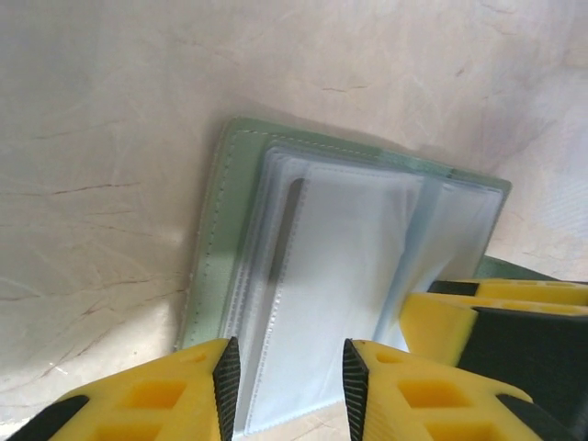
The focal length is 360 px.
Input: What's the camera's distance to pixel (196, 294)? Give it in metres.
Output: 0.100 metres
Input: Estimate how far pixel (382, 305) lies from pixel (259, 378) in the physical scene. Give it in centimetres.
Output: 5.5 centimetres
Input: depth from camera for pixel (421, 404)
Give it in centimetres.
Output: 7.0 centimetres
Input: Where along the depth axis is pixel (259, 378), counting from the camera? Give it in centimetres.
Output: 11.6 centimetres
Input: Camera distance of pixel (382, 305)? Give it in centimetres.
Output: 14.1 centimetres
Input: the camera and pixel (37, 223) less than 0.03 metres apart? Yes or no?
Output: No
